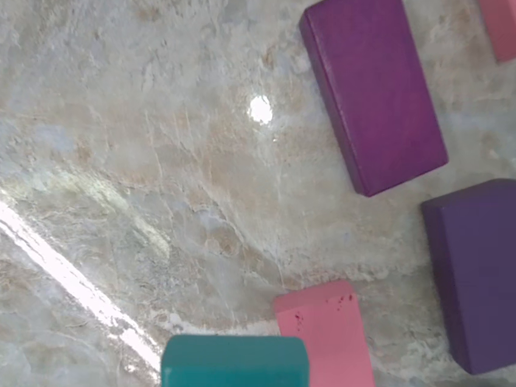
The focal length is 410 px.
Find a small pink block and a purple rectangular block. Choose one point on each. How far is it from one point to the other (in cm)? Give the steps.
Small pink block: at (319, 314), depth ≈ 14.7 cm
Purple rectangular block: at (356, 28), depth ≈ 12.8 cm
Gap in the image plane ≈ 8.7 cm
Depth gap = 14.7 − 12.8 = 1.9 cm
Distance = √(gap in the image plane² + depth gap²) = √(8.7² + 1.9²) = 8.9 cm
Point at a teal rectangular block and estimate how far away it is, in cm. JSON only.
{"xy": [234, 381], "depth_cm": 8.0}
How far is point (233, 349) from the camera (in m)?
0.085
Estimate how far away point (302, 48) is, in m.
0.143
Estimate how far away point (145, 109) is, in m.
0.147
